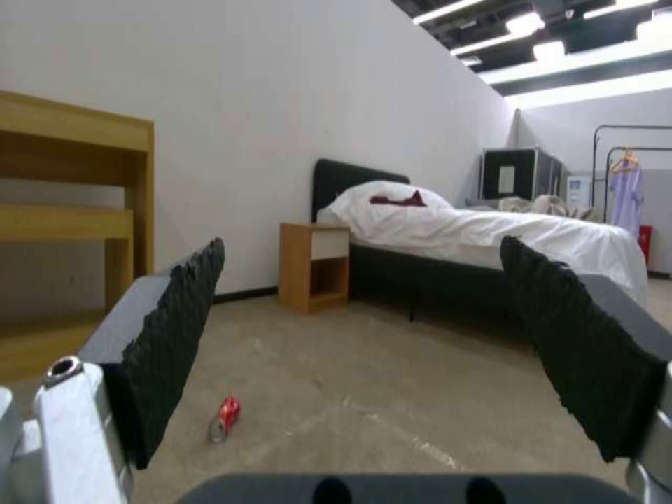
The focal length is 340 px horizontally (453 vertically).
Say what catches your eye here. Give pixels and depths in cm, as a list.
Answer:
- can (226,417): 105.8 cm

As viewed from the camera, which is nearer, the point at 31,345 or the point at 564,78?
the point at 31,345

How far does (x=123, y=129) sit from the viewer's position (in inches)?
58.43

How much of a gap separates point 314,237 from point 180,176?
0.880m

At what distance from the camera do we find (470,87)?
15.556ft

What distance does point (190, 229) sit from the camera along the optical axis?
2.181m

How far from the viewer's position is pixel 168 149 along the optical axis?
2.047m

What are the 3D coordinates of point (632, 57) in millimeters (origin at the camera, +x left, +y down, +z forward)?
(-5125, -2577, 5893)

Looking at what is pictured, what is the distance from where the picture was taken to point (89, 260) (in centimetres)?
179.8

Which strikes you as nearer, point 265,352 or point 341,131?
point 265,352

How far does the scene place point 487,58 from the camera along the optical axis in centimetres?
778.2

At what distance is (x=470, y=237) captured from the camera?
1.953 metres

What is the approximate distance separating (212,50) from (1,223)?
1379 millimetres

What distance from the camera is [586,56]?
20.796 feet

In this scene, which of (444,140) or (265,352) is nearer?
(265,352)

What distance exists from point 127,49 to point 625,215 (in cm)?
449.7

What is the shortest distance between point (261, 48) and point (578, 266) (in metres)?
2.191

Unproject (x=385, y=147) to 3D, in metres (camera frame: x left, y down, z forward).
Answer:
(-0.502, -0.830, 3.516)
